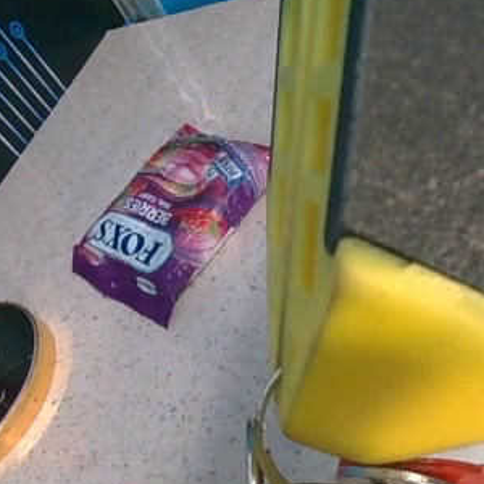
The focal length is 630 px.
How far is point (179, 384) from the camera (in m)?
0.409
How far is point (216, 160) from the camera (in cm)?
47.8
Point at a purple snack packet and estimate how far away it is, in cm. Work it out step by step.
Position in the image: (194, 191)
Edges: (114, 297), (227, 140)
Apparent size = √((227 - 114)² + (297 - 140)²) = 193 px
Physical size ≈ 15.0 cm
Distance from the camera = focal length · physical size / apparent size = 630 · 15.0 / 193 = 49.0 cm
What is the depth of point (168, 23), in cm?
73.9
